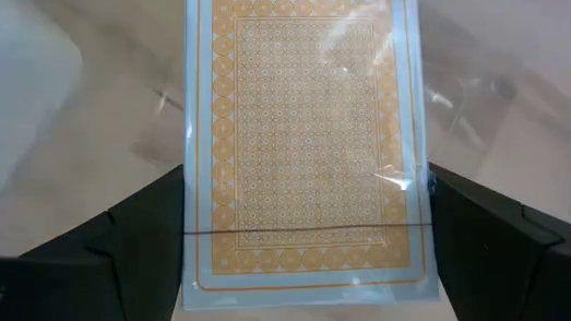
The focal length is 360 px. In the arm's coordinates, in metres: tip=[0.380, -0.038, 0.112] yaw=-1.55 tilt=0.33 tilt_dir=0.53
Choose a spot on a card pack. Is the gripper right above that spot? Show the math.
Card pack: pixel (305, 130)
Where the gripper would land: (312, 183)
Gap right in the image: about -0.002 m
Gap up in the image: about 0.018 m
Image right, in the arm's axes = (cos(yaw), sin(yaw)) = (cos(-1.55), sin(-1.55)) = (0.021, -1.000)
Image up, in the arm's axes = (-sin(yaw), cos(yaw)) = (1.000, 0.021)
Move = gap right * image right + gap up * image up = -0.002 * (0.021, -1.000) + 0.018 * (1.000, 0.021) = (0.018, 0.002) m
New position = tip + move = (0.380, -0.038) + (0.018, 0.002) = (0.398, -0.036) m
Length of the move = sqrt(0.018^2 + 0.002^2) = 0.018 m
Lined up (within 0.02 m)? 0.018 < 0.02, so yes
